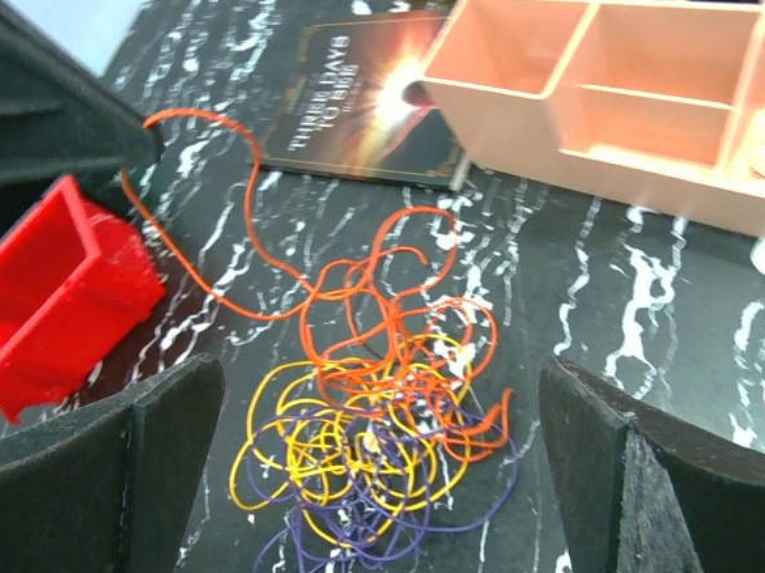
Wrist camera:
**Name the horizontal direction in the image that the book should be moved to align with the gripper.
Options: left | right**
right

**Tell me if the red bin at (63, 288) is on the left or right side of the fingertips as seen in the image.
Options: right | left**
left

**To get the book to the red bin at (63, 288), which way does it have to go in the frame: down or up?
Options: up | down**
down

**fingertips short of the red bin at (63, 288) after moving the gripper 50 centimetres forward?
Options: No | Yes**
No

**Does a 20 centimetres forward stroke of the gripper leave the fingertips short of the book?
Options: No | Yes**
Yes

